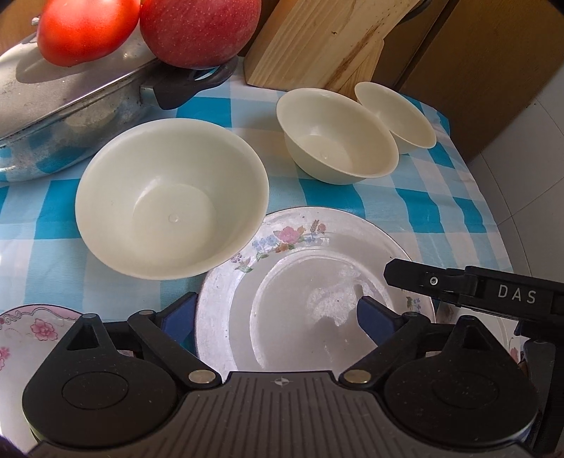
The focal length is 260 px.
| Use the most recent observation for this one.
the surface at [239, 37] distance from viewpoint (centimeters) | 13.0 |
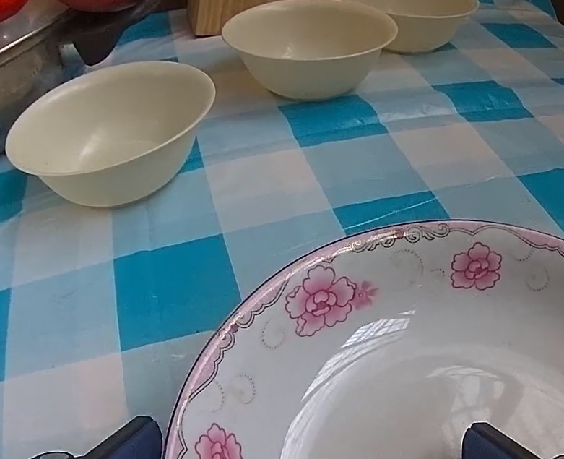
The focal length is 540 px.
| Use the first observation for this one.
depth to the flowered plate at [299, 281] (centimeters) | 17.4 |
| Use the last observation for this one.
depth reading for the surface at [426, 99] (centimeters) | 35.2 |
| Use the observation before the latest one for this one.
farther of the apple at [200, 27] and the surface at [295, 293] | surface at [295, 293] |
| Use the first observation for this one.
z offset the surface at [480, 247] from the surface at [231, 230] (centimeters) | 11.5 |
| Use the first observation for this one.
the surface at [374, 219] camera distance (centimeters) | 23.0 |
